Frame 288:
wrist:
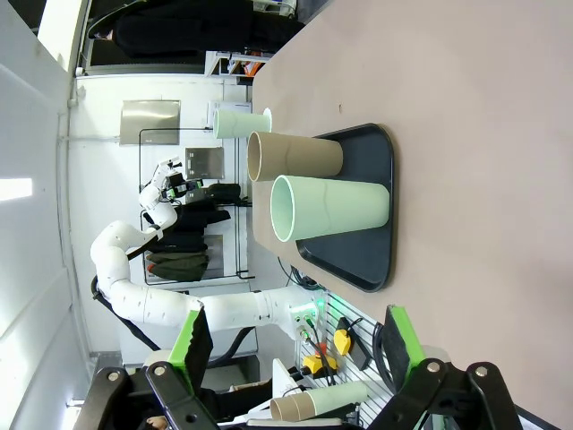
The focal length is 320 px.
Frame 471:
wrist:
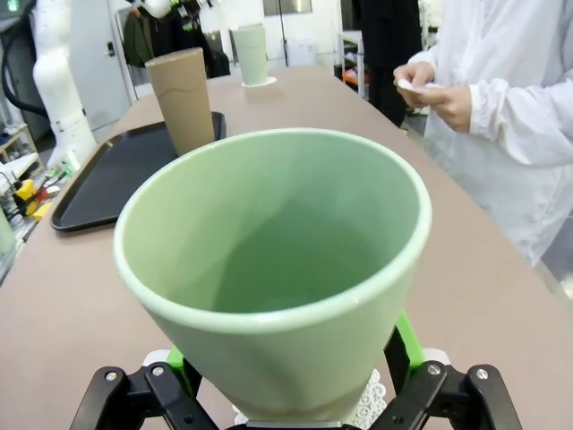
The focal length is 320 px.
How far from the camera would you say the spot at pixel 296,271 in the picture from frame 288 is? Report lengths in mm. 1084 mm
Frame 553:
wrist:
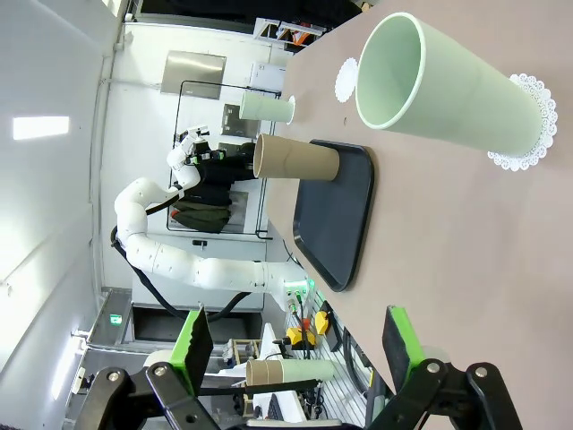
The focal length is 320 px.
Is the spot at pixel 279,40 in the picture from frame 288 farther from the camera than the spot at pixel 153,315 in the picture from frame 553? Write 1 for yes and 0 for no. 0
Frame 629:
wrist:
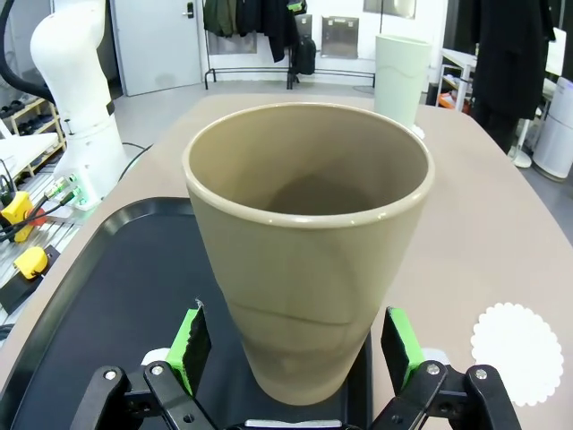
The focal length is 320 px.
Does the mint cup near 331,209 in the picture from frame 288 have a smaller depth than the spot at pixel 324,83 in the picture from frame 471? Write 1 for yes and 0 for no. 1
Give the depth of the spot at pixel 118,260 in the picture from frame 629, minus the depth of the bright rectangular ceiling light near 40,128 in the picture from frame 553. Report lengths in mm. -1795 mm
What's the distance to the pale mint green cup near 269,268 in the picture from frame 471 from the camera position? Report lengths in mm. 139 mm
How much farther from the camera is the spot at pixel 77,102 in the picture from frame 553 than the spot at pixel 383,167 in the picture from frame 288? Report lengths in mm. 2252 mm
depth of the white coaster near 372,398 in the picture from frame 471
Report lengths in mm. 182 mm
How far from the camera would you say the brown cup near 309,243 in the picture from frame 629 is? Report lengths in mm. 79 mm
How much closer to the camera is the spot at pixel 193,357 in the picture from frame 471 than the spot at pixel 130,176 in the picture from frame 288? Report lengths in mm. 3712 mm
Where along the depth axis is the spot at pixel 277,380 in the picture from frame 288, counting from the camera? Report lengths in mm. 1235 mm
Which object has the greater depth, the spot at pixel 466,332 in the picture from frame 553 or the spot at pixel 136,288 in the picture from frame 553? The spot at pixel 136,288 in the picture from frame 553
